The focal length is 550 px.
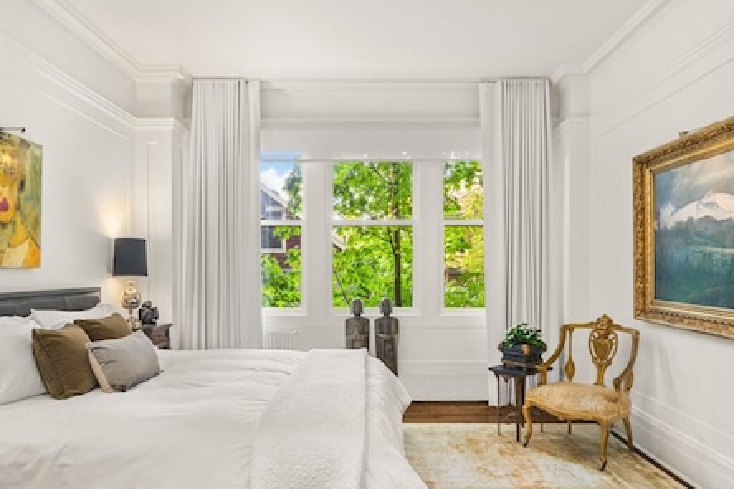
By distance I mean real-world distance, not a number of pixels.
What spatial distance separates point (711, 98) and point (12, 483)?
3772 mm

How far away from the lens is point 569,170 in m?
4.72

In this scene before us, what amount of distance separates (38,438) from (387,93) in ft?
13.1

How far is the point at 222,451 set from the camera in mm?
2020

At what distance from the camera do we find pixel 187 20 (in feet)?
12.8

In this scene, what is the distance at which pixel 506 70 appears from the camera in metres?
4.79

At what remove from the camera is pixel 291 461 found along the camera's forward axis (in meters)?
1.96

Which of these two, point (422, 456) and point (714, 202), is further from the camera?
point (422, 456)

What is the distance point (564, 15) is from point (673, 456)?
9.71ft

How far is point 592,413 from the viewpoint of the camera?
131 inches

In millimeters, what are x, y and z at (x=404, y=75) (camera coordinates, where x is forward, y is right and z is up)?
(4915, 331, 1488)

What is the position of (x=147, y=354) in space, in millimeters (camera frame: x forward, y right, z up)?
(2996, -1187, -599)

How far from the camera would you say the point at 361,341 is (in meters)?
5.09

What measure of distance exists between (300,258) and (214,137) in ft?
4.48

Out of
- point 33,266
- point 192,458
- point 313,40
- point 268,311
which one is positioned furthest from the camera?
point 268,311

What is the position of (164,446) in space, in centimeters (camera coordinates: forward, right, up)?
(203, -75, -75)

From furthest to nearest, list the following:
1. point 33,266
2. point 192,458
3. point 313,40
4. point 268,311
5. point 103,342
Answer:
point 268,311 > point 313,40 > point 33,266 > point 103,342 > point 192,458

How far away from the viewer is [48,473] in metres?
2.02

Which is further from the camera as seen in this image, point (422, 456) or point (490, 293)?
point (490, 293)

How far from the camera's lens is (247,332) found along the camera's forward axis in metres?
4.89

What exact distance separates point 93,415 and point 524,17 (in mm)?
3524

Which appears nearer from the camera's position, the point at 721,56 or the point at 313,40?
the point at 721,56

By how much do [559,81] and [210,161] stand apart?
319 cm
